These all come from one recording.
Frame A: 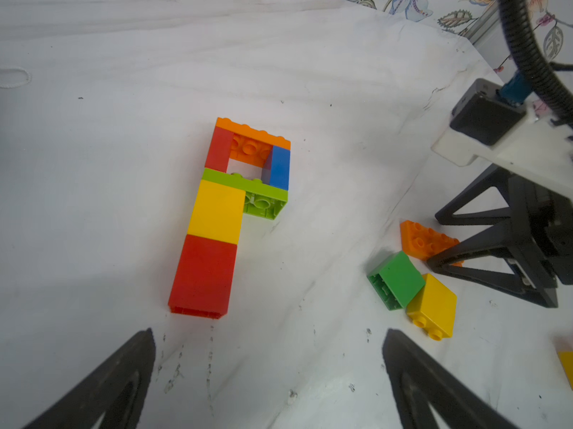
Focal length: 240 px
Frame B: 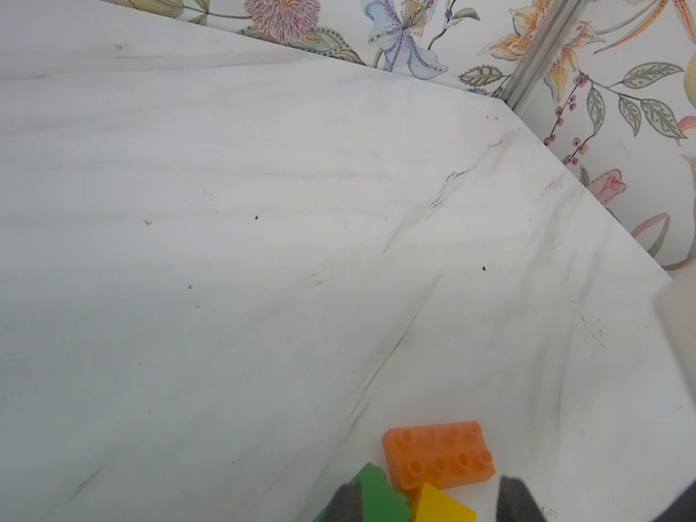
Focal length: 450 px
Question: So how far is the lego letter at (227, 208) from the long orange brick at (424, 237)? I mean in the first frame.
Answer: Close to 19.6 cm.

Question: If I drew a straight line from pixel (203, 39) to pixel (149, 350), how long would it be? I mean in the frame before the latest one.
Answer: About 29.7 cm.

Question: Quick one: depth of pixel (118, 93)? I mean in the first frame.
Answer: Roughly 19.5 cm from the viewpoint.

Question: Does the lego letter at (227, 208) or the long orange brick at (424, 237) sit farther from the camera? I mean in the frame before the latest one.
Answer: The farther one is the long orange brick.

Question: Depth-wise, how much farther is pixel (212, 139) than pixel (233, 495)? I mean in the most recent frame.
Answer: 17.2 cm.

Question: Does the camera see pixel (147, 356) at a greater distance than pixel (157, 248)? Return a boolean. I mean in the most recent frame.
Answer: false

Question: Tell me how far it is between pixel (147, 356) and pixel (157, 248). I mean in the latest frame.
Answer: That's roughly 7.1 cm.

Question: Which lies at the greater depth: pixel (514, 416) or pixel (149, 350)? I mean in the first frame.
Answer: Pixel (514, 416) is farther.

